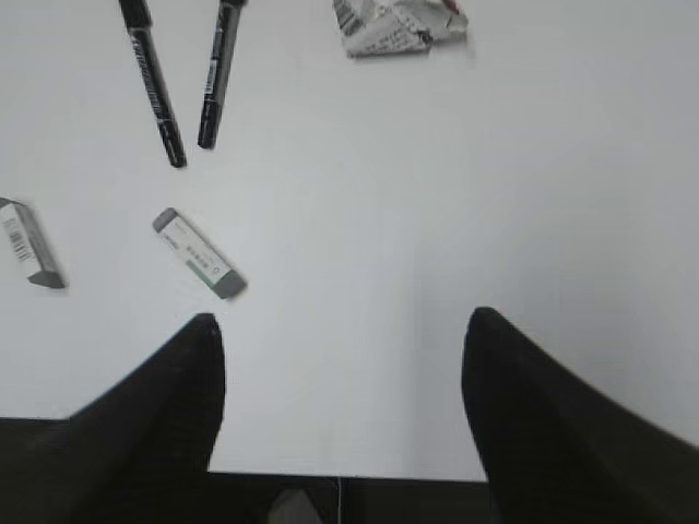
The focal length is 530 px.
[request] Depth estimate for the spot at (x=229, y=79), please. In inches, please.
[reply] Roughly 12.6 in.
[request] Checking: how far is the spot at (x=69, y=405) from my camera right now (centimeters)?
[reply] Roughly 29.4 cm.
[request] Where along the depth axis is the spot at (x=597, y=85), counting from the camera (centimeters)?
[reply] Roughly 30.8 cm.
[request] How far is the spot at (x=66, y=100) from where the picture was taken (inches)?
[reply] Roughly 12.7 in.
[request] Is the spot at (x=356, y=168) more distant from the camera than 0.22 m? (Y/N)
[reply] Y.
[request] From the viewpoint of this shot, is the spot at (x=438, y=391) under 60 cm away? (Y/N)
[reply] Y.
